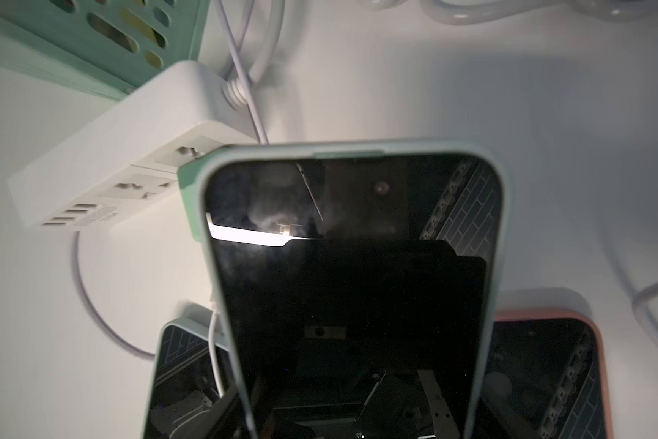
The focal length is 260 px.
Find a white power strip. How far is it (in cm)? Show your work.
Location: (106, 174)
Opposite edges: (102, 114), (156, 201)
Size in pixels = sqrt((156 - 102)^2 + (201 - 114)^2) = 102 px
Actual size: about 6.2 cm
Depth = focal length * actual size / size in pixels = 260 * 6.2 / 102 = 15.8 cm
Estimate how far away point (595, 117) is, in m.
0.13
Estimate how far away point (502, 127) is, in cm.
13.9
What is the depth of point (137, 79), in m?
0.15
